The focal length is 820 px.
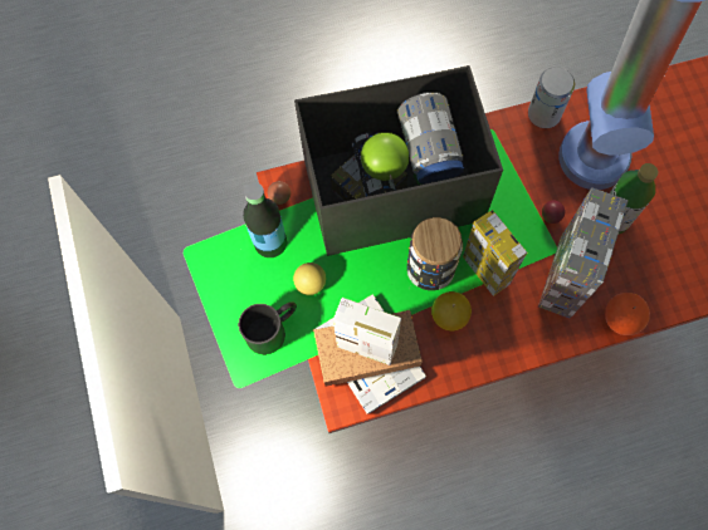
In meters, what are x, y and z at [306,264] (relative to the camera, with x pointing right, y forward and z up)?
(-0.083, 1.431, 0.001)

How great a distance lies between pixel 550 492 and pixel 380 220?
3.493 feet

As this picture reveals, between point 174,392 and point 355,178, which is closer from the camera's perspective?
point 355,178

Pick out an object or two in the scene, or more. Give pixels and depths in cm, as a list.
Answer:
- bottle (635, 192): 134.2 cm
- jar (434, 254): 132.4 cm
- box (366, 330): 120.2 cm

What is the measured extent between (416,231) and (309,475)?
3.253ft

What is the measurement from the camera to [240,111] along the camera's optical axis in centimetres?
244.4

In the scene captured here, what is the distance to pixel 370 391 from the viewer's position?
1390mm

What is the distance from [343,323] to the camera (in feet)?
3.96

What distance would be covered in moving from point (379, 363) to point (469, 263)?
0.847ft

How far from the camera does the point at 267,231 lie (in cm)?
136.5

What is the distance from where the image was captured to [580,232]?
1259 mm

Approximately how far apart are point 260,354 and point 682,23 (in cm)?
85.0

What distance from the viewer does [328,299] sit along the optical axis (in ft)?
4.79

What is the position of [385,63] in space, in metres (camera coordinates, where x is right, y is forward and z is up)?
(0.096, 2.491, 0.618)

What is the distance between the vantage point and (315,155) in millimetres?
1533

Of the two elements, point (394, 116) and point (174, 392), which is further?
point (174, 392)

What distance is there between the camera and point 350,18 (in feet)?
8.35
